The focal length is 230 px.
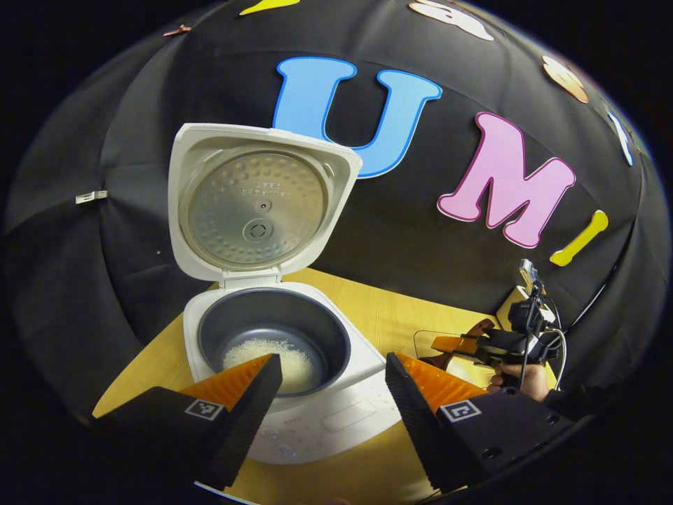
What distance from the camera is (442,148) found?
0.39 metres

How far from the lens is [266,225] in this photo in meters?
0.30

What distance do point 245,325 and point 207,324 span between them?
0.340 ft

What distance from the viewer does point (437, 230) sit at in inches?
20.50

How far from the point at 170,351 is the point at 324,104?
62.4 cm

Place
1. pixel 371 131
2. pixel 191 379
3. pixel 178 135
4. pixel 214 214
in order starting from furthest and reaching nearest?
pixel 371 131 > pixel 191 379 > pixel 214 214 > pixel 178 135

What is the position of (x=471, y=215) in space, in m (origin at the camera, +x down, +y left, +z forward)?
(-0.102, -0.324, 0.465)

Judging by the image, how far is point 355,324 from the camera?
0.55 m

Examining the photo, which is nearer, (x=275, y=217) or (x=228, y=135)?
(x=228, y=135)

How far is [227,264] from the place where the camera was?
306 mm

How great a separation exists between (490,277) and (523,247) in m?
0.16

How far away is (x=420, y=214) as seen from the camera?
501 millimetres

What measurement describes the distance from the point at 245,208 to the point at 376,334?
0.46 meters

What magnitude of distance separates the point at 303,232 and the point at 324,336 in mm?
192

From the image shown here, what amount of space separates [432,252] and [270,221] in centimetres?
44.5

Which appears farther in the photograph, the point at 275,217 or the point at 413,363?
the point at 275,217

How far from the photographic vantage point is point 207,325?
0.25 m

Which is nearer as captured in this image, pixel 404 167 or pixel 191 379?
pixel 191 379

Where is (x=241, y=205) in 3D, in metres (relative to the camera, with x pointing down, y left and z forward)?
(-0.067, 0.117, 0.255)

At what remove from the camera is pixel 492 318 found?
2.231 ft

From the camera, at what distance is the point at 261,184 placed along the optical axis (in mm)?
249

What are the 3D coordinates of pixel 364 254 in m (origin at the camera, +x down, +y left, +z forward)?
(0.005, -0.077, 0.618)

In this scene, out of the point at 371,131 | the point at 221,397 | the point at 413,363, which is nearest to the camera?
the point at 221,397
